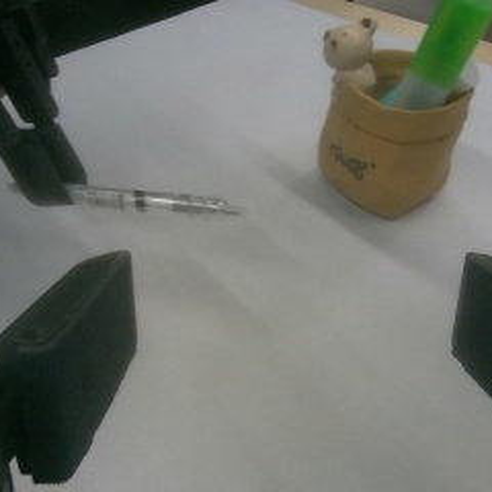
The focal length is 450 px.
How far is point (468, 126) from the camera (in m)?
0.35
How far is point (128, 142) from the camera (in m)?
0.36
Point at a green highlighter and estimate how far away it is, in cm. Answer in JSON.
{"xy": [402, 97], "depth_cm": 23.5}
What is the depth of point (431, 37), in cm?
20.8
